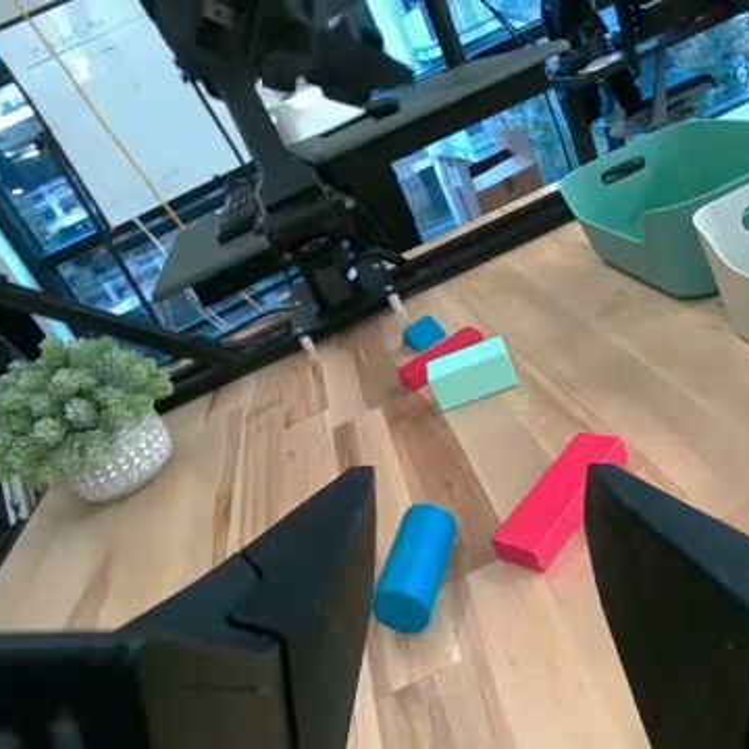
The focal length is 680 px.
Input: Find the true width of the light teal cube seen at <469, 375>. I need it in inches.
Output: Just about 1.5 in.
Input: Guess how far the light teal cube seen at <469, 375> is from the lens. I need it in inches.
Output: Around 19.7 in.
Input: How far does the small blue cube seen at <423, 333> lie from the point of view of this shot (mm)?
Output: The small blue cube seen at <423, 333> sits about 633 mm away.
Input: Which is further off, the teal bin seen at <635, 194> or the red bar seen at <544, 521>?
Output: The teal bin is the more distant one.
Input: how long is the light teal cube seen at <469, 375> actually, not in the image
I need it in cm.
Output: around 6.2 cm
